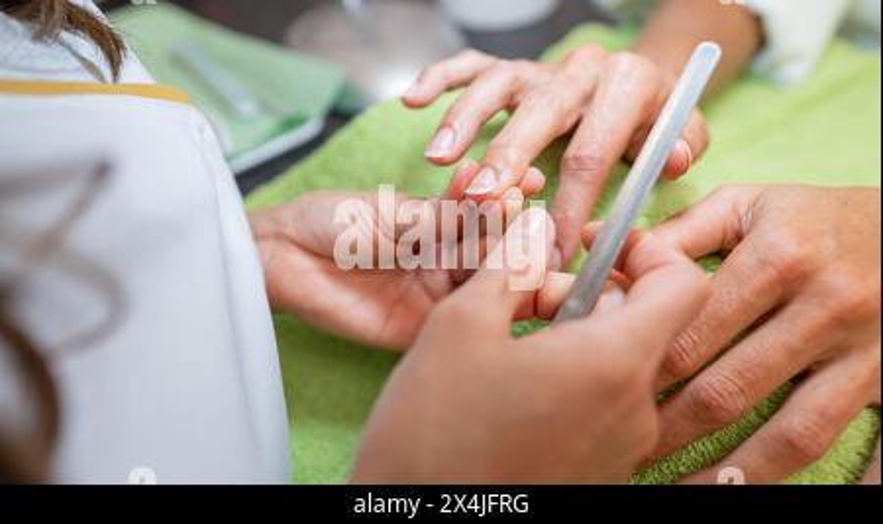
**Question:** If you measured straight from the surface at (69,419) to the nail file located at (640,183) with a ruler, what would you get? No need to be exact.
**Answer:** Roughly 0.22 metres

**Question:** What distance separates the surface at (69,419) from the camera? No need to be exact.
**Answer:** Roughly 0.45 metres

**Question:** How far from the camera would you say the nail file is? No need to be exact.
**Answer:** Roughly 0.49 metres

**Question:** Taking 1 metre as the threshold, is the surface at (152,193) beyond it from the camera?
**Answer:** No

